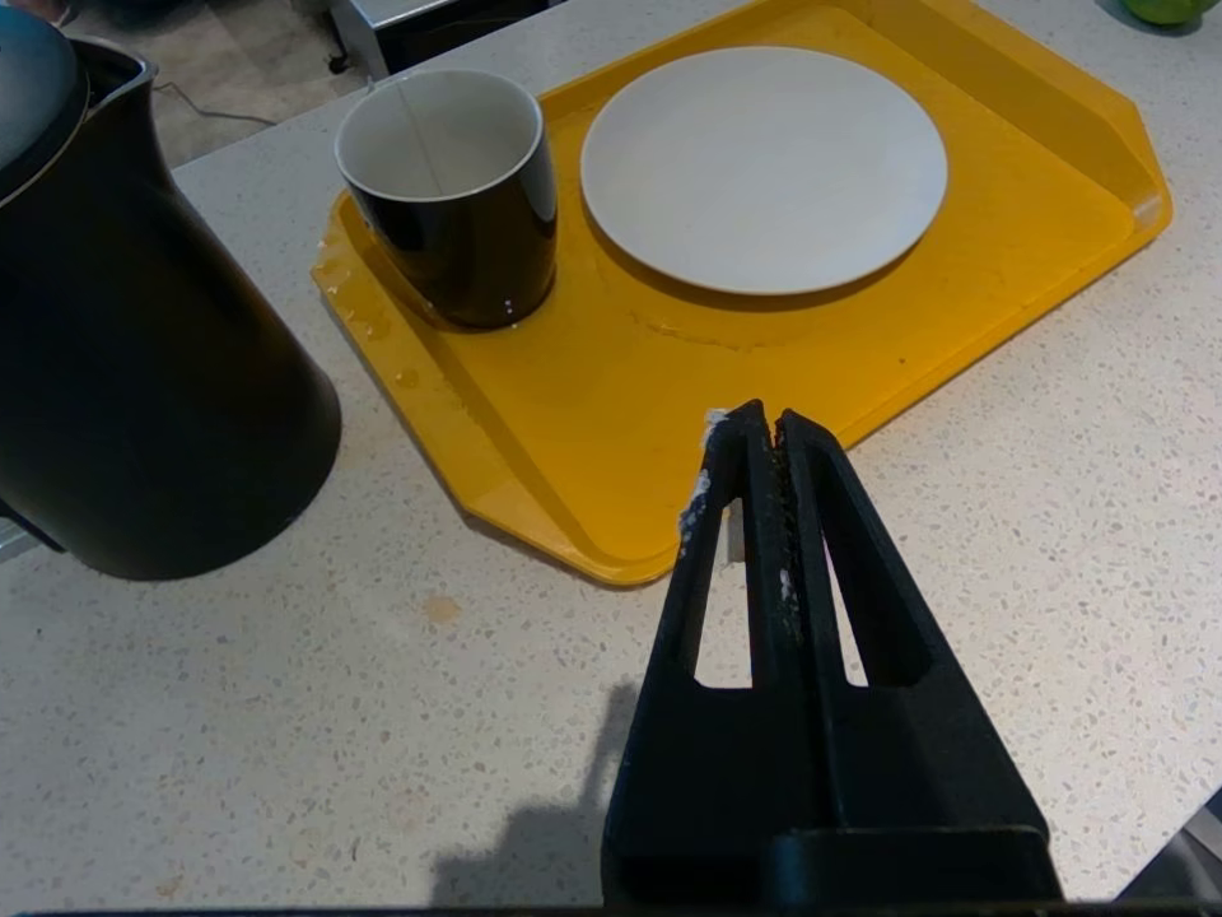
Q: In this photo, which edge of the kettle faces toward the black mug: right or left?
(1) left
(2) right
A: 2
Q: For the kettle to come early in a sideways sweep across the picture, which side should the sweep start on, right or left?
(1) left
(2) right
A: 1
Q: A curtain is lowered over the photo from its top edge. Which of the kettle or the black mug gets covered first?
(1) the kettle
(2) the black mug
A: 2
